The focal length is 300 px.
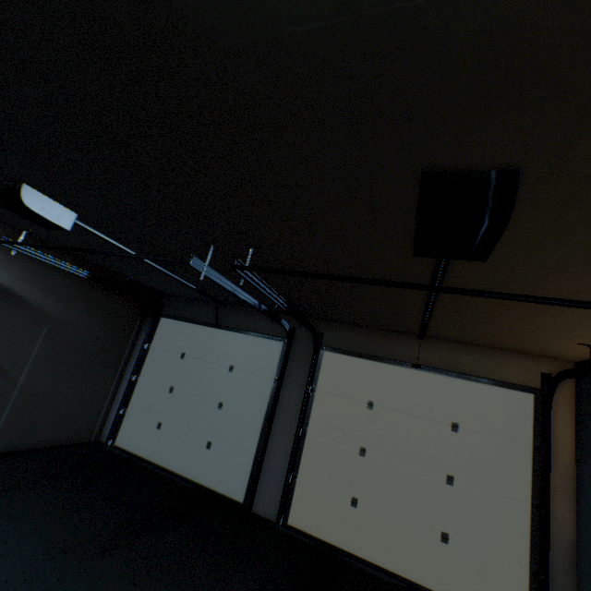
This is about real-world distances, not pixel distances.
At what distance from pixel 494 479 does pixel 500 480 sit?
0.05m

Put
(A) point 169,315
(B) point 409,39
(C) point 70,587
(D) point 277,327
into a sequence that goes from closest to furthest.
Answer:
(B) point 409,39, (C) point 70,587, (D) point 277,327, (A) point 169,315

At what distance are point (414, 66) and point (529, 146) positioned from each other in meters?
0.45

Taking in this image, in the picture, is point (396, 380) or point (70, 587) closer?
point (70, 587)

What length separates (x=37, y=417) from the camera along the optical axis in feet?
12.4

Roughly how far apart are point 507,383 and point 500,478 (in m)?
0.93

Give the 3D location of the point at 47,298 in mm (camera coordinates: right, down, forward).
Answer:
(-3115, 41, 3713)

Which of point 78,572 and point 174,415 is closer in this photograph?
point 78,572

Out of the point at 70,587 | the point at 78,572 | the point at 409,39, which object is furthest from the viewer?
the point at 78,572

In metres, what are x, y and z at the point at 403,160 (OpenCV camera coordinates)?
(0.39, -0.49, 1.07)

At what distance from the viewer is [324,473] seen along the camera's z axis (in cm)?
344

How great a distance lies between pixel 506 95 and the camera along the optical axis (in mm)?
779

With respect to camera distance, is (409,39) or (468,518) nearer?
(409,39)

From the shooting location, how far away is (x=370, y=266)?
201 centimetres

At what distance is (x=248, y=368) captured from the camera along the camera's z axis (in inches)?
164

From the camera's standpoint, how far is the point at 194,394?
14.1ft

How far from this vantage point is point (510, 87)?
0.76 metres

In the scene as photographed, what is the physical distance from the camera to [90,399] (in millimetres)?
4398

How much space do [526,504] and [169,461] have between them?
13.7 ft

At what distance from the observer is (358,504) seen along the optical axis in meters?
3.23

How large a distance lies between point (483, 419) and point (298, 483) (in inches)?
85.9

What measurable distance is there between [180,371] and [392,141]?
4.42m

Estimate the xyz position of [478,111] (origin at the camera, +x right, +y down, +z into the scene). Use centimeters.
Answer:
(52, -52, 84)
